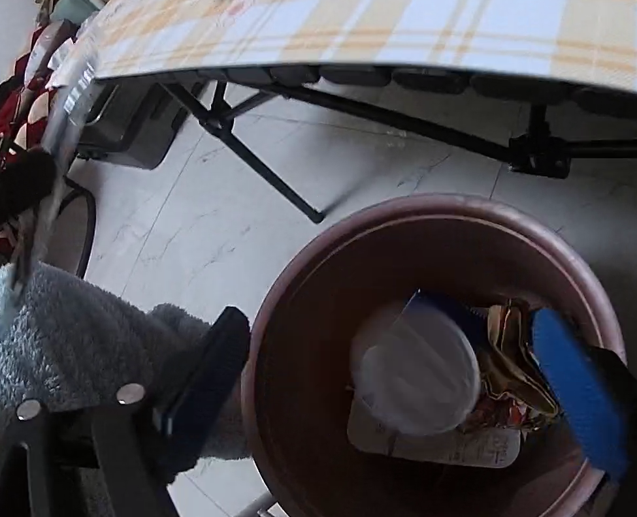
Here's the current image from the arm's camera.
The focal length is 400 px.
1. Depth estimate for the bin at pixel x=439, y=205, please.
0.261 m
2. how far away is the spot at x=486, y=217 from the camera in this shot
0.243 m
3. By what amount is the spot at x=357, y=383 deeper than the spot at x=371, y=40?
0.241 m
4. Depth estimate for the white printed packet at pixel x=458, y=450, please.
0.331 m
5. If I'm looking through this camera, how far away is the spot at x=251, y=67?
0.161 m
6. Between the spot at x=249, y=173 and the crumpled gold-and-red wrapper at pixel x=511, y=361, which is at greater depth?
The spot at x=249, y=173
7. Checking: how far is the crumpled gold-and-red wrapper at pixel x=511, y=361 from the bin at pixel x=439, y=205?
0.115 m
